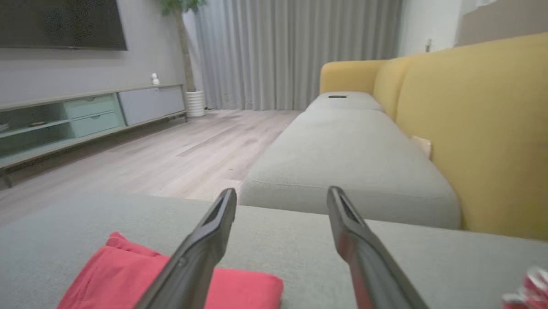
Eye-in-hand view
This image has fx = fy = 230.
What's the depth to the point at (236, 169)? 1.52 meters
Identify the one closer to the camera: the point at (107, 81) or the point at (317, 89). the point at (107, 81)
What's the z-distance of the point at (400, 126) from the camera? 1.23 meters
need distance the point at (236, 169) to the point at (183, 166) 0.41 meters
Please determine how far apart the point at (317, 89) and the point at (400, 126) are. 2.49 meters
